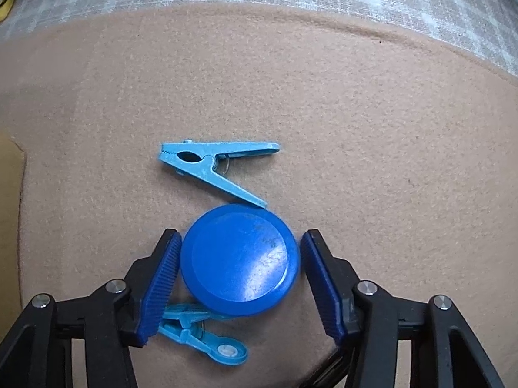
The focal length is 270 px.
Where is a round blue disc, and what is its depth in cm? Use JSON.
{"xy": [240, 255], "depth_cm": 10.4}
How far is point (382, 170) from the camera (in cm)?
12.4
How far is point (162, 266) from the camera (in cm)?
9.1
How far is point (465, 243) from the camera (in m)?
0.113
